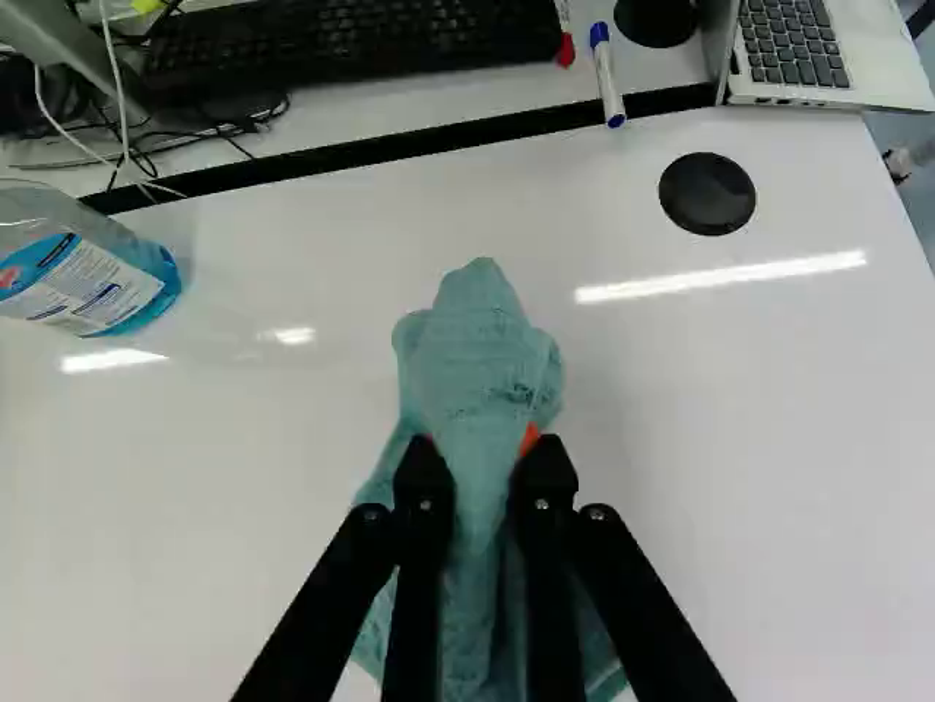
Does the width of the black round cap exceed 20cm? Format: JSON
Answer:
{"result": false}
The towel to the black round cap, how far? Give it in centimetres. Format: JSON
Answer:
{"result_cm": 33.3}
